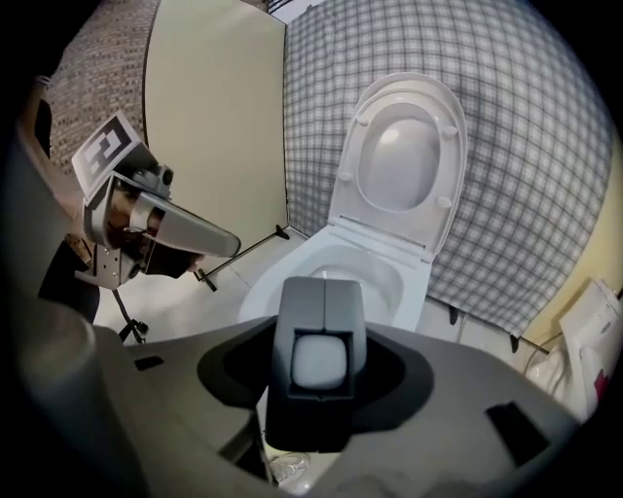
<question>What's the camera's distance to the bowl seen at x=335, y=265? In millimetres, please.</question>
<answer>491 millimetres from the camera.</answer>
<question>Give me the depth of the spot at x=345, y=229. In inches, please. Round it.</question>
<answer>It's roughly 19 inches from the lens.</answer>
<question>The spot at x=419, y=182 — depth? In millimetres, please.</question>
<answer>356 millimetres.</answer>
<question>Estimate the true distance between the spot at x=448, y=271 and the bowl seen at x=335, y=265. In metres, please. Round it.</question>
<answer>Around 0.60 metres, point to point.</answer>
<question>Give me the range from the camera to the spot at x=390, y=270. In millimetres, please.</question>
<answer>Looks like 374 millimetres.</answer>
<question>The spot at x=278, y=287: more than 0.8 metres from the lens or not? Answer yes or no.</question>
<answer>No.</answer>
